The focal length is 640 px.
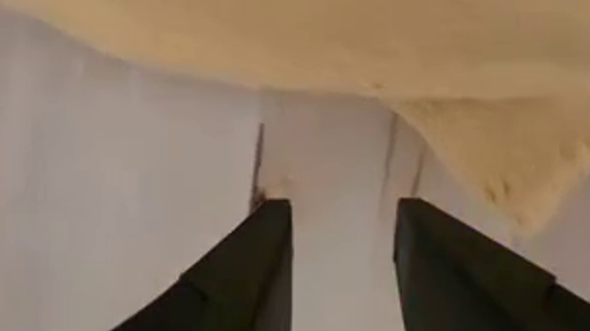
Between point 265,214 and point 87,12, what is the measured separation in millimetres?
115

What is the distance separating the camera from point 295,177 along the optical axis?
21.5 cm

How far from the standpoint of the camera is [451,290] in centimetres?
8.0

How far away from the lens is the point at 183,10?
18.2 centimetres

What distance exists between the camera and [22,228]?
0.710 feet

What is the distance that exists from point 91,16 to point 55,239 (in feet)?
0.264

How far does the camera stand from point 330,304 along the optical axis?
0.715 ft

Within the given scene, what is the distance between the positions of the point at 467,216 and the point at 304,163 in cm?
5.7

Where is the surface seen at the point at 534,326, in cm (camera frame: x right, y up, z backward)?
(2.4, -1.6, -6.5)

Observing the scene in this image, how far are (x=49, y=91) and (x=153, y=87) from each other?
0.119ft

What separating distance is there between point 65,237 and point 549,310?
7.17 inches

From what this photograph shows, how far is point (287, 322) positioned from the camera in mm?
95

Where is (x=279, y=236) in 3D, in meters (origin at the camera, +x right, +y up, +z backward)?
(-0.002, -0.010, -0.090)

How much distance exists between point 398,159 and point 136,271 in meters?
0.097

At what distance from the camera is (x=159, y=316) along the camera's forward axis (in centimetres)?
6.6

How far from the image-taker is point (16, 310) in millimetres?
219

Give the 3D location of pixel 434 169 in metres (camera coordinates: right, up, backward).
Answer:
(0.046, -0.001, -0.214)

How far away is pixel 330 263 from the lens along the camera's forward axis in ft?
0.712
